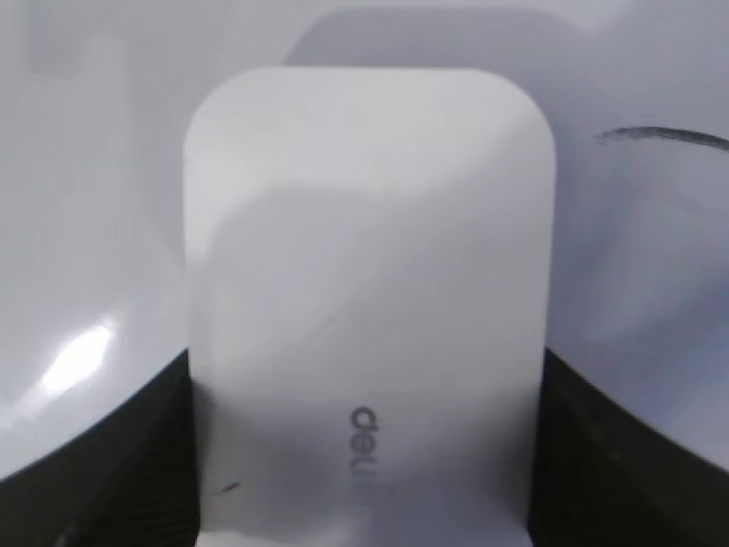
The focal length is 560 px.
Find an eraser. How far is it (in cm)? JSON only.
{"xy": [366, 262], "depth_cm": 8.7}
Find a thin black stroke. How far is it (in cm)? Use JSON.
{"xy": [665, 137], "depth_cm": 12.8}
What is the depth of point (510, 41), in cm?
12.5
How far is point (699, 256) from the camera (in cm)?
13.3
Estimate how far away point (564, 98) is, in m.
0.127
